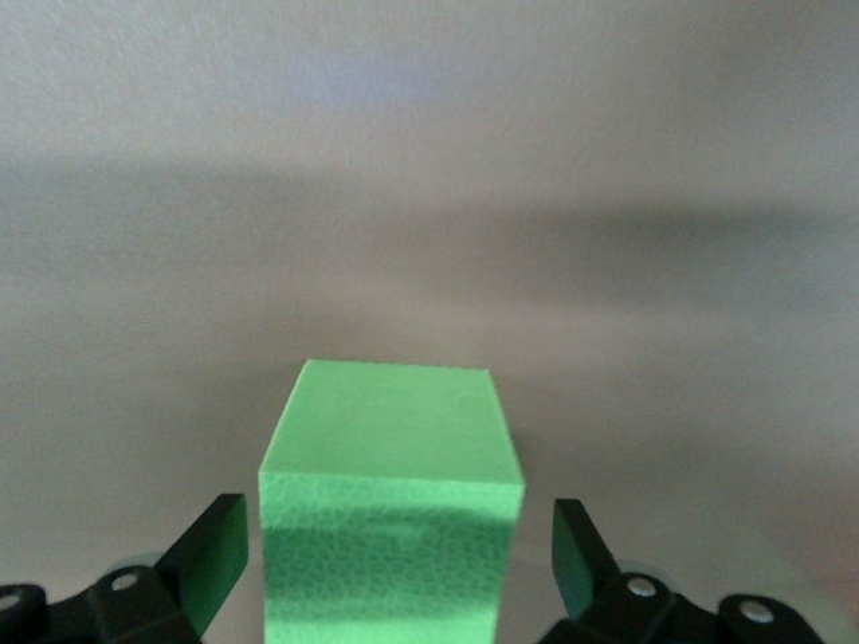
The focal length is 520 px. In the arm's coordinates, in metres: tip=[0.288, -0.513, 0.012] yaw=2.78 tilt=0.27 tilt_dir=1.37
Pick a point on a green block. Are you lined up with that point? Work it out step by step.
Green block: at (392, 486)
Going straight down, the gripper lands at: (401, 524)
Gap right in the picture ≈ 0.000 m
Gap up in the picture ≈ 0.043 m
Picture right, in the arm's axes = (cos(yaw), sin(yaw)) = (cos(2.78), sin(2.78)) = (-0.935, 0.354)
Picture up, in the arm's axes = (-sin(yaw), cos(yaw)) = (-0.354, -0.935)
Move = gap right · picture right + gap up · picture up = 0.000 · (-0.935, 0.354) + 0.043 · (-0.354, -0.935) = (-0.015, -0.040) m
Target = tip + move = (0.288, -0.513) + (-0.015, -0.040) = (0.273, -0.553) m
Distance to move = √((-0.015)² + (-0.040)²) = 0.043 m
Lined up (within 0.02 m)? 0.043 ≥ 0.02, so no
